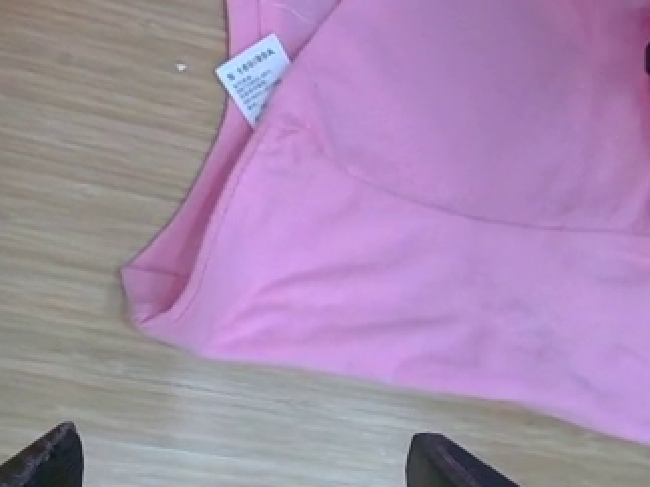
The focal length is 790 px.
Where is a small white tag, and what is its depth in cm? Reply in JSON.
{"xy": [251, 75], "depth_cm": 33.7}
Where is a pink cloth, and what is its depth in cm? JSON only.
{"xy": [460, 205], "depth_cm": 36.4}
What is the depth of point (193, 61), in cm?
33.2
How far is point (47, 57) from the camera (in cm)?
31.7
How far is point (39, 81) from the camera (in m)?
0.316
